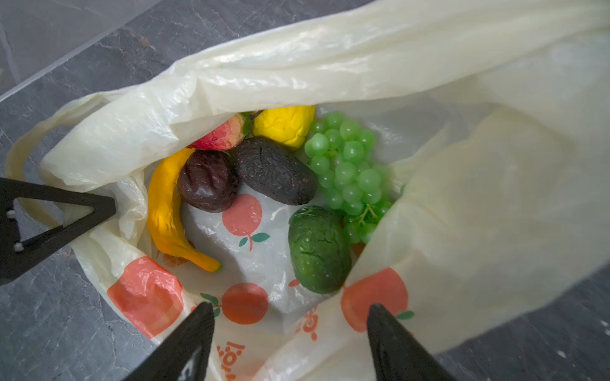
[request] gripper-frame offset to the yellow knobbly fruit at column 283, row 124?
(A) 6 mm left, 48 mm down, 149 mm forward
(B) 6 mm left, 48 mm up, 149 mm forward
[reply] (B) 6 mm left, 48 mm up, 149 mm forward
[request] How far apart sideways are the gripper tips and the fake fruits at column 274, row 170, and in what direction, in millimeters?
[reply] 15 mm left
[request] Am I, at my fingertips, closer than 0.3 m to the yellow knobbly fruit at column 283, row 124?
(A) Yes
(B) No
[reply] (A) Yes
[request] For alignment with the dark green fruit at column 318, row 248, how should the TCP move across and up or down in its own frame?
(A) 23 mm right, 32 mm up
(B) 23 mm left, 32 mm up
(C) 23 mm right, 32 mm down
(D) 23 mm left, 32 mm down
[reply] (C) 23 mm right, 32 mm down
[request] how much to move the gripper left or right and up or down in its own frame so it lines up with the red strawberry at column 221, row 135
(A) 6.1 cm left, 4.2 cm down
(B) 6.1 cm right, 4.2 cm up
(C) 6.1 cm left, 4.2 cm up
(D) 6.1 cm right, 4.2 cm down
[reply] (C) 6.1 cm left, 4.2 cm up
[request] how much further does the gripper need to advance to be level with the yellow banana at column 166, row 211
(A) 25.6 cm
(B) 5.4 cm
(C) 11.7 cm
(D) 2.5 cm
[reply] (C) 11.7 cm
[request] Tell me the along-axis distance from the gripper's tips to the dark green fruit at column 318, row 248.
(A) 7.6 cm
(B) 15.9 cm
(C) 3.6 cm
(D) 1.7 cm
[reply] (A) 7.6 cm
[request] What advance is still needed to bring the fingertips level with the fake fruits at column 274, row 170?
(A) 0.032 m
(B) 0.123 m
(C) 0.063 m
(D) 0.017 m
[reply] (B) 0.123 m
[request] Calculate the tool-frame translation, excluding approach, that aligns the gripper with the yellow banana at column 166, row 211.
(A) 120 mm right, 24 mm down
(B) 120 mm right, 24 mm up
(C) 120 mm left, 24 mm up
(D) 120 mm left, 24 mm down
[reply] (D) 120 mm left, 24 mm down
